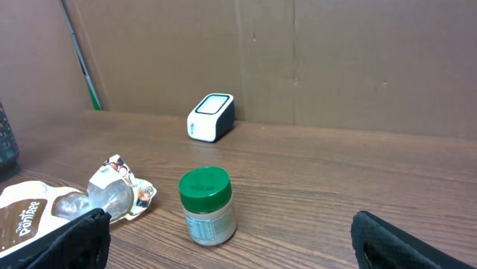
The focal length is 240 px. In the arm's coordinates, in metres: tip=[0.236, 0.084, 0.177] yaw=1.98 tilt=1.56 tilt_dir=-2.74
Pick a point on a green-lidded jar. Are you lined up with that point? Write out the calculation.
Green-lidded jar: pixel (204, 184)
Spot straight below the gripper: below the image
Offset right in the image ≈ -0.051 m
Offset up in the image ≈ 0.178 m
Image right, in the arm's axes = (cos(yaw), sin(yaw)) = (cos(1.98), sin(1.98)) = (-0.398, 0.917)
Image up, in the arm's axes = (-sin(yaw), cos(yaw)) = (-0.917, -0.398)
Move = offset right · image right + offset up · image up = -0.051 · (-0.398, 0.917) + 0.178 · (-0.917, -0.398) = (-0.143, -0.118) m
Target = tip + move = (0.236, 0.084) + (-0.143, -0.118) = (0.093, -0.034) m
Distance to move = √((-0.143)² + (-0.118)²) = 0.185 m
Lined up (within 0.02 m)? 0.185 ≥ 0.02, so no
